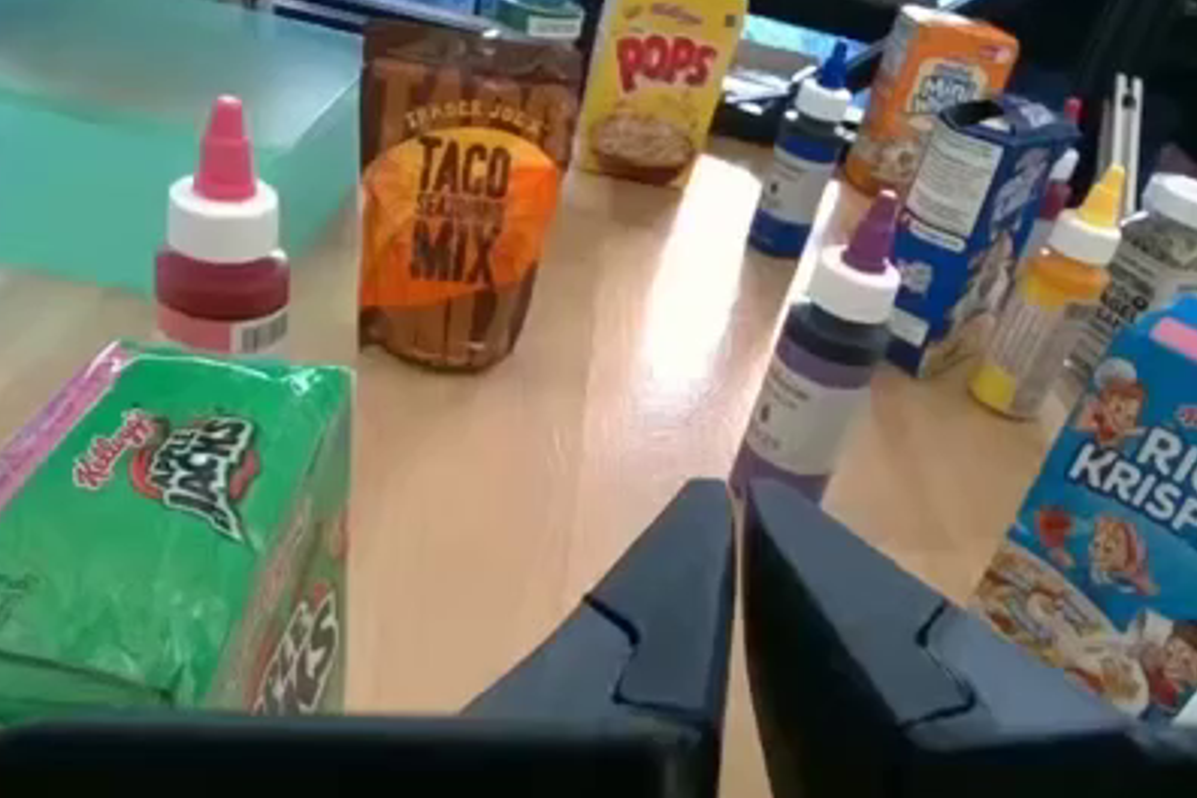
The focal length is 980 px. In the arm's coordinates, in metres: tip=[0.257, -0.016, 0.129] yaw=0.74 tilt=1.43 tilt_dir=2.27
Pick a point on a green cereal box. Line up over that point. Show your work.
Green cereal box: at (86, 566)
Going straight down, the gripper lands: below the picture
Offset right in the picture ≈ -0.069 m
Offset up in the picture ≈ -0.002 m
Picture right, in the arm's axes = (cos(yaw), sin(yaw)) = (cos(0.74), sin(0.74)) = (0.738, 0.674)
Picture up, in the arm's axes = (-sin(yaw), cos(yaw)) = (-0.674, 0.738)
Move = offset right · picture right + offset up · picture up = -0.069 · (0.738, 0.674) + (-0.002) · (-0.674, 0.738) = (-0.050, -0.048) m
Target = tip + move = (0.257, -0.016) + (-0.050, -0.048) = (0.207, -0.064) m
Distance to move = √((-0.050)² + (-0.048)²) = 0.069 m
Lined up to begin with (within 0.02 m)? 0.069 ≥ 0.02, so no
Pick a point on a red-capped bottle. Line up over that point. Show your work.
Red-capped bottle: at (222, 246)
Going straight down, the gripper lands: below the picture
Offset right in the picture ≈ -0.107 m
Offset up in the picture ≈ 0.147 m
Picture right, in the arm's axes = (cos(yaw), sin(yaw)) = (cos(0.74), sin(0.74)) = (0.738, 0.674)
Picture up, in the arm's axes = (-sin(yaw), cos(yaw)) = (-0.674, 0.738)
Move = offset right · picture right + offset up · picture up = -0.107 · (0.738, 0.674) + 0.147 · (-0.674, 0.738) = (-0.178, 0.036) m
Target = tip + move = (0.257, -0.016) + (-0.178, 0.036) = (0.079, 0.020) m
Distance to move = √((-0.178)² + 0.036²) = 0.182 m
Lined up to begin with (within 0.02 m)? 0.182 ≥ 0.02, so no
